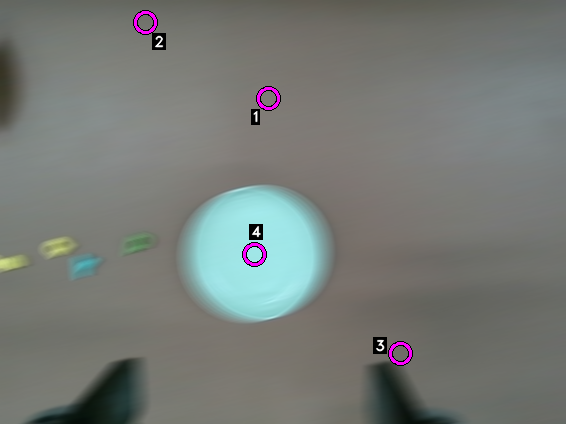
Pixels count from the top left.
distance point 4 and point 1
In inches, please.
9.0 in
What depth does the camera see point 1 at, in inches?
22.6 in
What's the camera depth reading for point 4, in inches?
23.4 in
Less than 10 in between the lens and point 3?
no
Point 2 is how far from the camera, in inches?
22.0 in
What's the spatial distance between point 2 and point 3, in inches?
24.5 in
